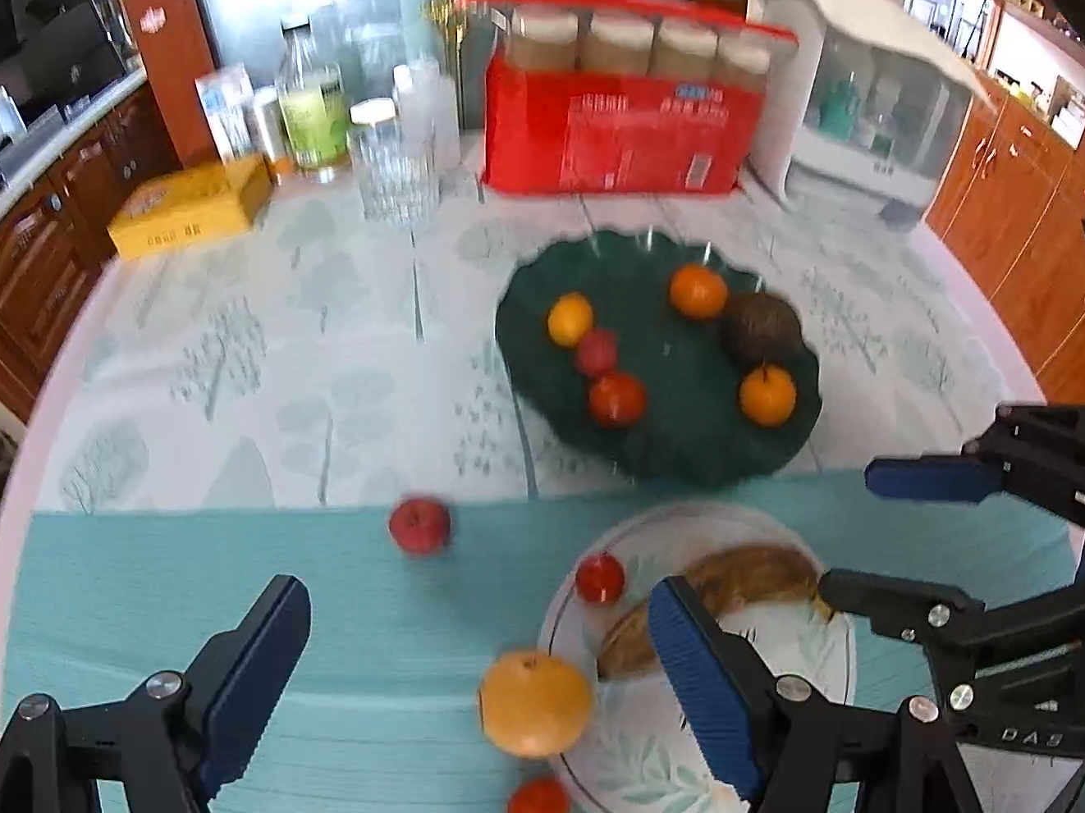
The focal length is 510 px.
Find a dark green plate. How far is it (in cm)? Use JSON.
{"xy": [682, 436], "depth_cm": 30.5}
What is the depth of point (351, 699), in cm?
23.9
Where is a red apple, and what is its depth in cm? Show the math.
Location: (421, 524)
Edge pixels: (387, 525), (451, 525)
Size in the image = 451 - 387 = 64 px
Real size ~ 3.4 cm
Depth = focal length * real size / size in the image = 510 * 3.4 / 64 = 27.1 cm
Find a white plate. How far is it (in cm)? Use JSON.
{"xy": [670, 745], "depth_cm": 21.7}
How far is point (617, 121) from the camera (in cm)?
36.9
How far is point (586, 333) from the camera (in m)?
0.32
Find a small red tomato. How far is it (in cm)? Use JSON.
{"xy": [538, 801], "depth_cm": 19.0}
